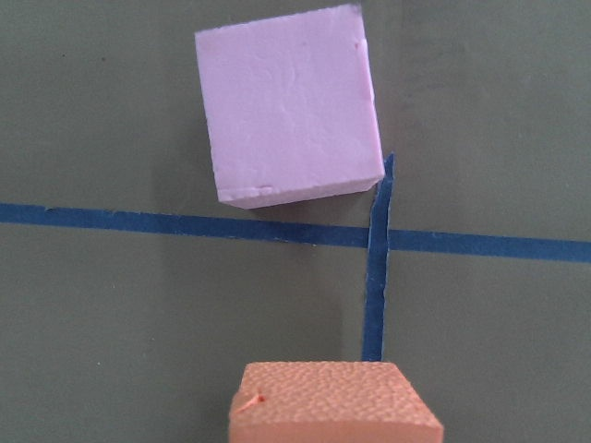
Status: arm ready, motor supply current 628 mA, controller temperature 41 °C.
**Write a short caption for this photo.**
A pinkish-purple block rests on a grey surface beside crossing strips of blue tape.

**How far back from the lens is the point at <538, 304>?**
~7.8 inches

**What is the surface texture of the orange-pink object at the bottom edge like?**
It has a bumpy, pebbled texture.

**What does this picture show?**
It shows a grey surface seen from above, with a light purple block, crossed blue strips and a textured salmon-coloured object at the bottom edge.

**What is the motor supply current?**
628 mA

